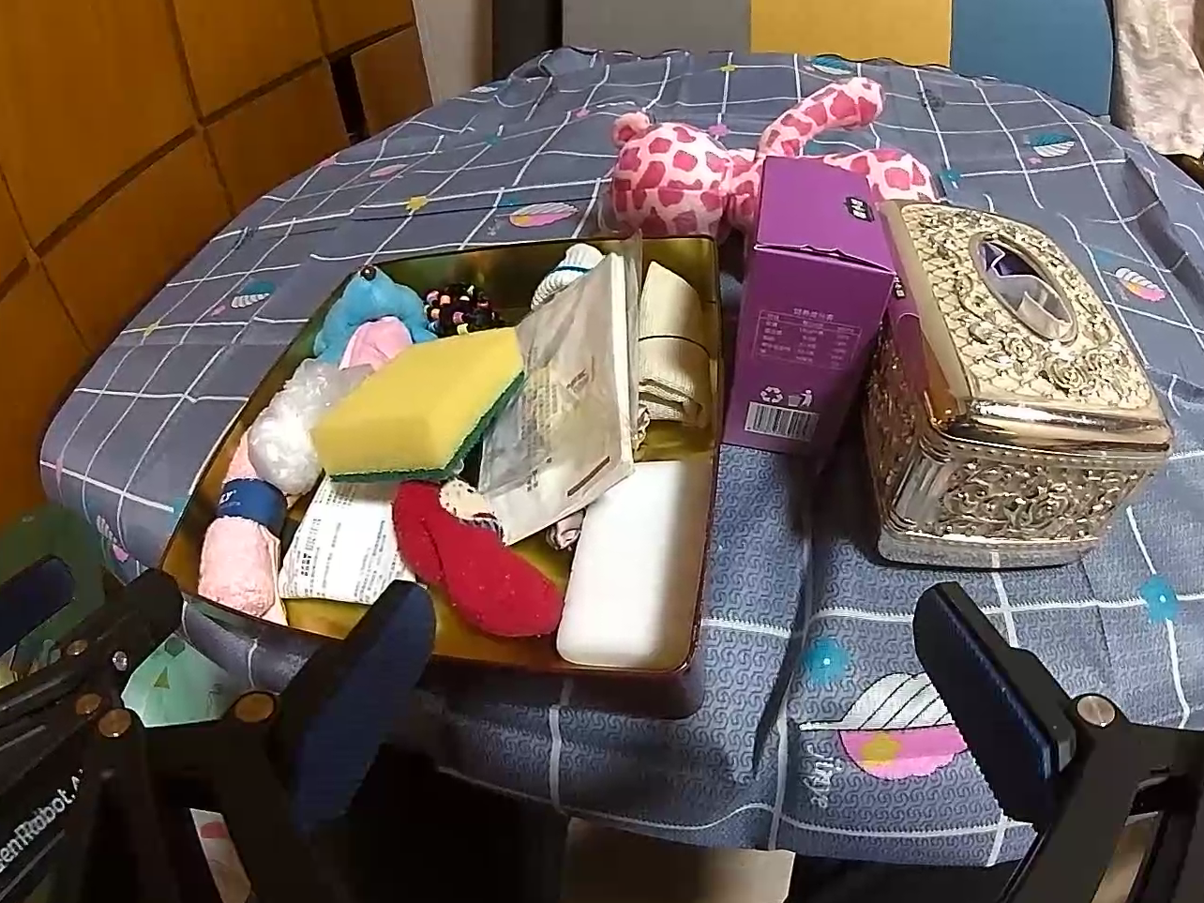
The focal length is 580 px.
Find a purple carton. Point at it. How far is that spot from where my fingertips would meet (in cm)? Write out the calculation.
Where the fingertips would meet: pixel (678, 574), depth ≈ 12.9 cm
Purple carton: pixel (820, 276), depth ≈ 22.1 cm
Ahead = object depth − fingertip depth = 22.1 − 12.9 = 9.2 cm
Right of the fingertips ≈ 5.8 cm
Down from the fingertips ≈ -9.2 cm
Distance = √(ahead² + right² + down²) = √(9.2² + 5.8² + (-9.2)²) = 14.2 cm
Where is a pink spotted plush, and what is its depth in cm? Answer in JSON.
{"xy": [675, 183], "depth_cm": 36.3}
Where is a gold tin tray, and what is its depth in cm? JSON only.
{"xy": [508, 272], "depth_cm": 38.5}
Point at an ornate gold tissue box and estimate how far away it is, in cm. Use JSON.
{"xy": [1014, 415], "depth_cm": 17.3}
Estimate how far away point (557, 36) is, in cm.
103.1
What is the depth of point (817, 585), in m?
0.241
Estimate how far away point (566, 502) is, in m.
0.243
